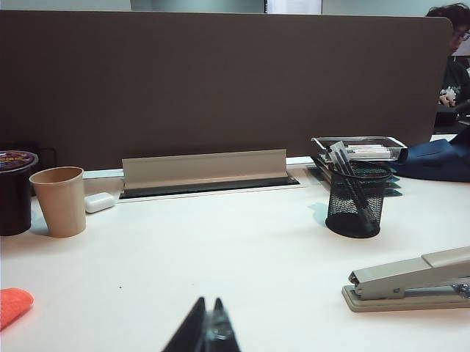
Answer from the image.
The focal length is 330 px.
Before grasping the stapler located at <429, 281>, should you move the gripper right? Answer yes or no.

Yes.

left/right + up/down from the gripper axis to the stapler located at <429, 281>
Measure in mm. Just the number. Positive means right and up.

[208, -191]

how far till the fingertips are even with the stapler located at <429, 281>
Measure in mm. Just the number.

195

